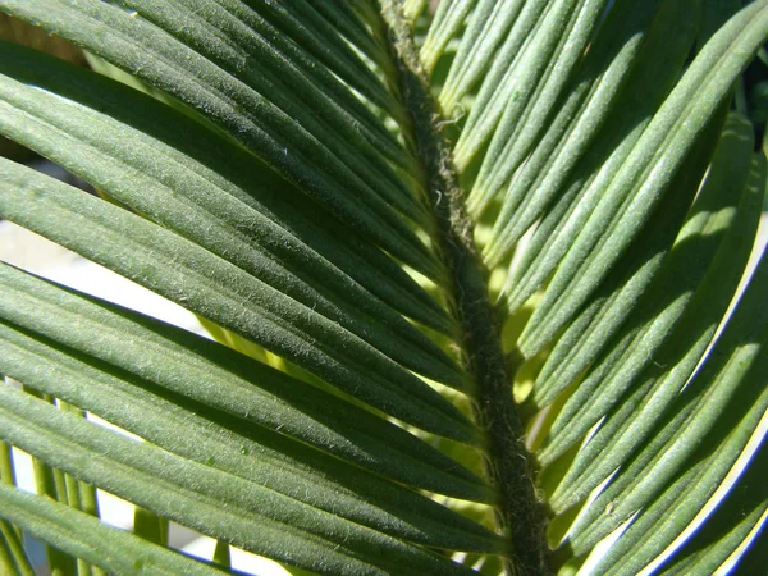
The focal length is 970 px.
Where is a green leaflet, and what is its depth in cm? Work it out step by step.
Location: (668, 324)
Opposite edges: (557, 508), (749, 128)
Size in pixels = √((749 − 557)² + (508 − 128)²) = 426 px
True size ≈ 7.5 cm
Distance = focal length × true size ÷ size in pixels = 970 × 7.5 ÷ 426 = 17.1 cm
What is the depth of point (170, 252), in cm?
14.1
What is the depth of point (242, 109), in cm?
14.8
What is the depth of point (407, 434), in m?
0.160
